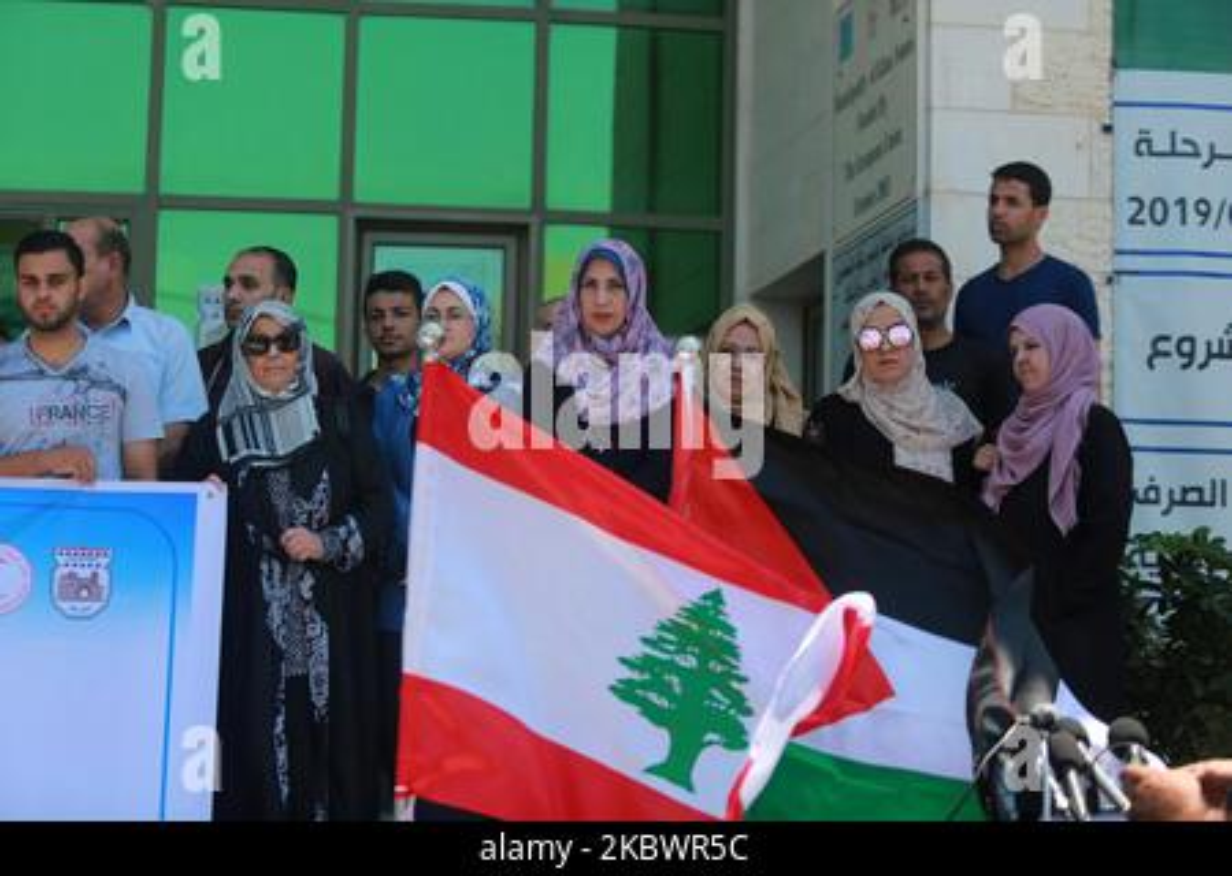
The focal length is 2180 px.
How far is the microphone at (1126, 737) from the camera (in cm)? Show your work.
Edge pixels: (1128, 716), (1128, 764)
Actual size parallel to the image plane ≈ 9.7 cm
Size in pixels = 764 - 716 = 48 px
Depth = focal length * actual size / size in pixels = 2180 * 9.7 / 48 = 440.5 cm
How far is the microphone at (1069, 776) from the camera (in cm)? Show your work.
Edge pixels: (1063, 719), (1078, 821)
Actual size parallel to the image plane ≈ 20.4 cm
Size in pixels = sqrt((1078 - 1063)^2 + (821 - 719)^2) = 103 px
Depth = focal length * actual size / size in pixels = 2180 * 20.4 / 103 = 431.8 cm
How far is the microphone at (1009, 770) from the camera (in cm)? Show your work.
Edge pixels: (1003, 707), (1003, 820)
Actual size parallel to the image plane ≈ 23.5 cm
Size in pixels = 820 - 707 = 113 px
Depth = focal length * actual size / size in pixels = 2180 * 23.5 / 113 = 453.4 cm
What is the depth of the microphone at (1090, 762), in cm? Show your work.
Edge pixels: (1074, 718), (1074, 820)
Actual size parallel to the image plane ≈ 20.2 cm
Size in pixels = 820 - 718 = 102 px
Depth = focal length * actual size / size in pixels = 2180 * 20.2 / 102 = 431.7 cm
